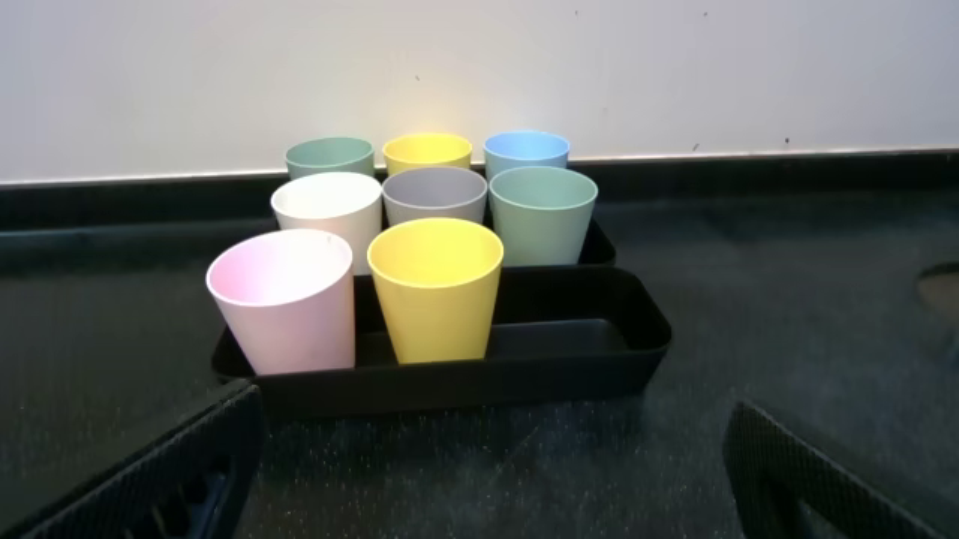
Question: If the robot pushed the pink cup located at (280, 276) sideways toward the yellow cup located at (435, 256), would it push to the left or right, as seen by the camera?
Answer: Right.

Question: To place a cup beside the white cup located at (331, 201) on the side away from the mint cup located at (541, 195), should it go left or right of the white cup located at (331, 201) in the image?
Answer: Left.

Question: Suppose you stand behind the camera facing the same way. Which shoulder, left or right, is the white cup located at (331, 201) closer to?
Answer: Left.

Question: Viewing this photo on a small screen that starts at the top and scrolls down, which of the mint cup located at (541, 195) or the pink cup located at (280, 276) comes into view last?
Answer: The pink cup.

